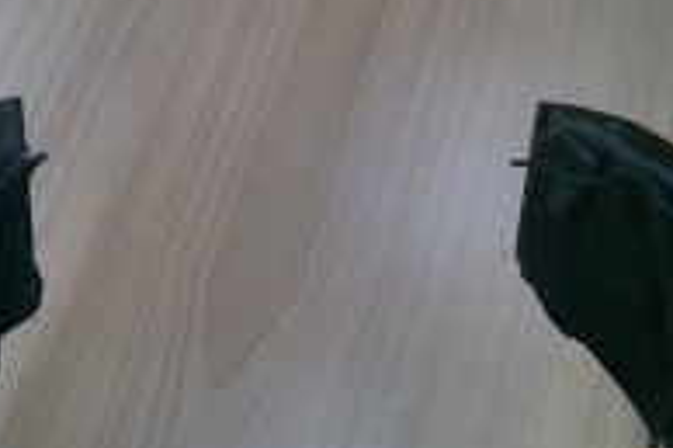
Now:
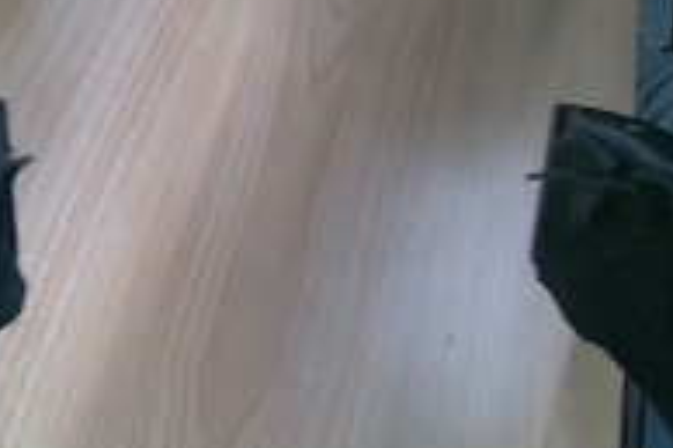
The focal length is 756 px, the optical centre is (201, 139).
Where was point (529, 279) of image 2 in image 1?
hidden
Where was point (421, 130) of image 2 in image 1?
[490, 4]
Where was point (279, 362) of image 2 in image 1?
[303, 274]
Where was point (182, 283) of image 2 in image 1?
[193, 176]
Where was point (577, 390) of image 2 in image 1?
hidden
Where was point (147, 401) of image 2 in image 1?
[146, 313]
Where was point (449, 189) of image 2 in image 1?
[517, 77]
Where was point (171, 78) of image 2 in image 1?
out of view
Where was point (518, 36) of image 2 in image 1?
out of view
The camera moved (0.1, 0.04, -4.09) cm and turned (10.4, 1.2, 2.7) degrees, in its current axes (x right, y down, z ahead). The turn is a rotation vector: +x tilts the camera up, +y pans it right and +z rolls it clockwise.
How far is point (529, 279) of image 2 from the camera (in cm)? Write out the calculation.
Match in image 1: hidden, so can't triangulate
Depth by eye ≈ 25.2 cm
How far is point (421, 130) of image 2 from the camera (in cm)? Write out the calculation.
Match in image 1: (490, 4)
Lens distortion: small
With the camera's turn undone = (490, 4) rotated by (-10.4, -1.2, -2.7) degrees = (464, 130)
Parallax in x = 464 − 421 = 43 px
Pixels from centre = 464 − 201 = 263 px
Depth = (focal length × move right − pixels from centre × move ahead) / parallax = (756 × 0.1 − 263 × (-4.09)) / 43 = (75.6 − (-1075.67)) / 43 = 1151.27 / 43 = 26.8 cm
